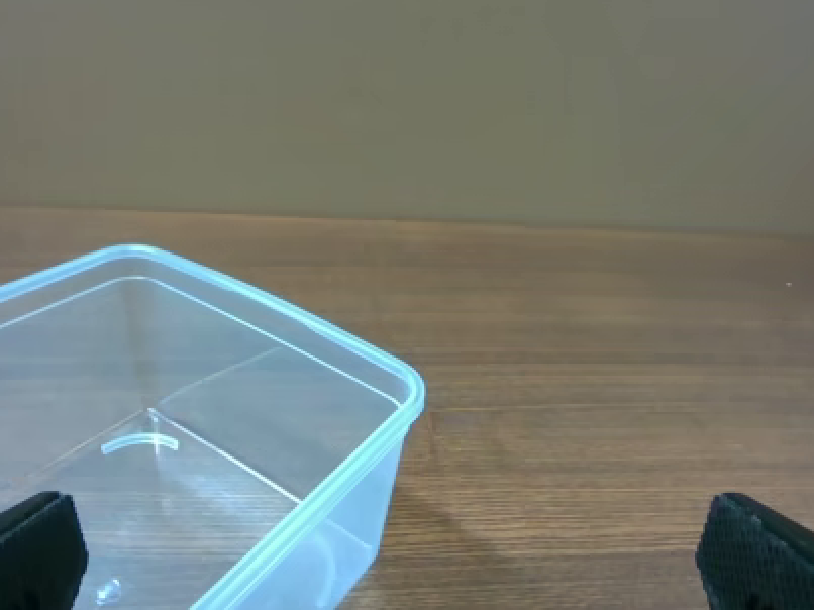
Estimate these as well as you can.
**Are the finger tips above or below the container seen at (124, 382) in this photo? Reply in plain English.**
In the photo, the finger tips are below the container seen at (124, 382).

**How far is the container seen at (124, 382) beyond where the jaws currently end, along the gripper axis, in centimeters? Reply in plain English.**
Looking down the gripper's axis, the fingertips are behind the container seen at (124, 382) by 22.4cm.

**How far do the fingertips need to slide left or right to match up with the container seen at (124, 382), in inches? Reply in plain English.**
The arm's lateral step to align the jaws with the container seen at (124, 382) is 5.8in to the left.

